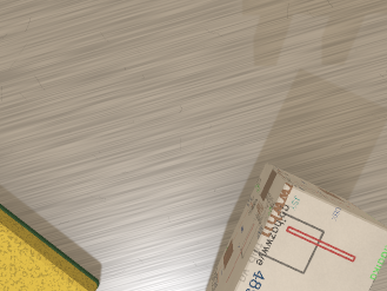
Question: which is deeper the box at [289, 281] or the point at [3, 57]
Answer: Looks like the point at [3, 57].

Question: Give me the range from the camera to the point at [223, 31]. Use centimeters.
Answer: Somewhere near 33.4 cm.

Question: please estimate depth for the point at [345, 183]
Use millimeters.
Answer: About 336 mm from the camera.

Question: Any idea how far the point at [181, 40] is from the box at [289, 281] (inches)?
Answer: I get 6.1 in.

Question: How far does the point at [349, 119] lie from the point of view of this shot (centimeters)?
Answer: Depth: 33.4 cm.

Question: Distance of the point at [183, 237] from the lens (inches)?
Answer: It's about 13.4 in away.

